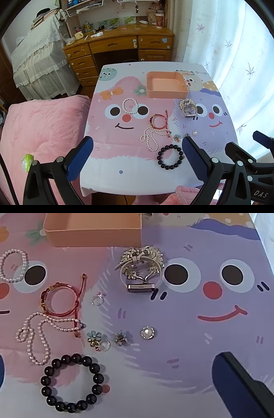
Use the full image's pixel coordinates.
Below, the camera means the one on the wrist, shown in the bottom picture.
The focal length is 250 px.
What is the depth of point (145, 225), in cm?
47.0
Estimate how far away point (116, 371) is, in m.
0.338
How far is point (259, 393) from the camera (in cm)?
7.3
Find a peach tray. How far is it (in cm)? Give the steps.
Position in the image: (93, 217)
Edges: (45, 215), (141, 214)
Apparent size = √((141 − 45)² + (215 − 214)²) = 96 px
Physical size ≈ 18.8 cm
Depth = focal length × physical size / apparent size = 250 × 18.8 / 96 = 49.0 cm
